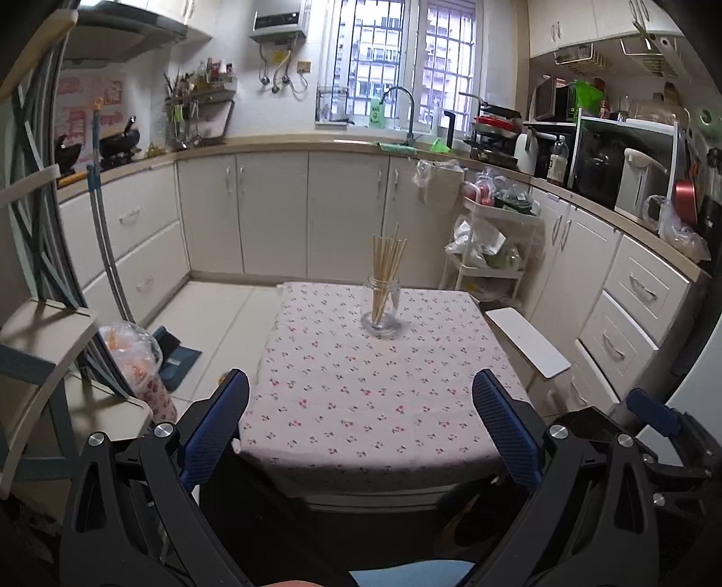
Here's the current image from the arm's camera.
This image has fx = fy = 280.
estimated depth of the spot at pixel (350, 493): 37.2 centimeters.
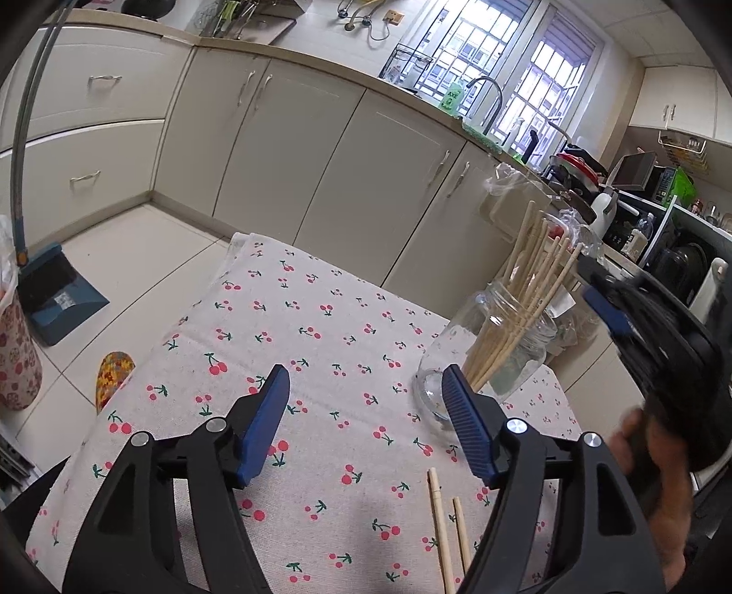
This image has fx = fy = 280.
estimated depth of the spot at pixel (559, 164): 100.6 centimeters.
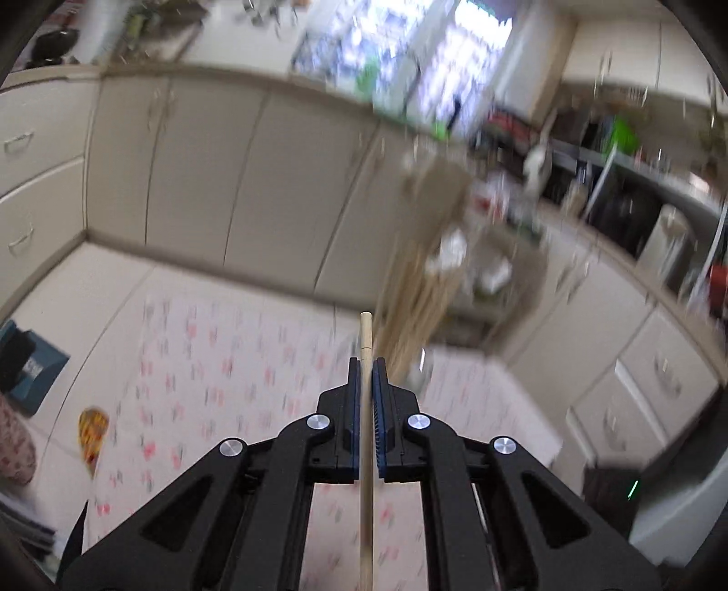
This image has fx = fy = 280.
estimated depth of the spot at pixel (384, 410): 8.6 centimeters.
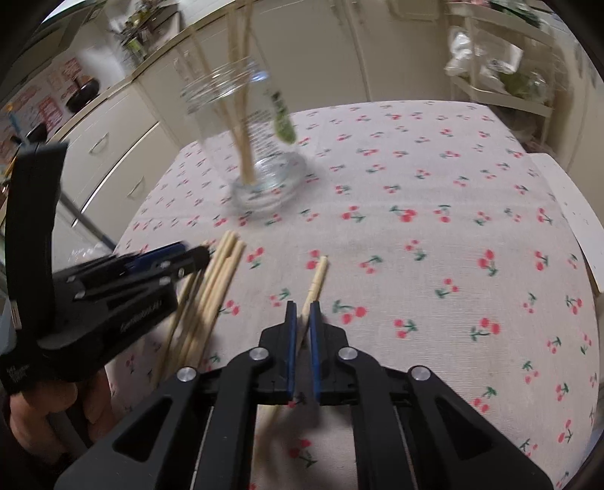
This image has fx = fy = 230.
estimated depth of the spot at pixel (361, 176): 18.2 centimeters.
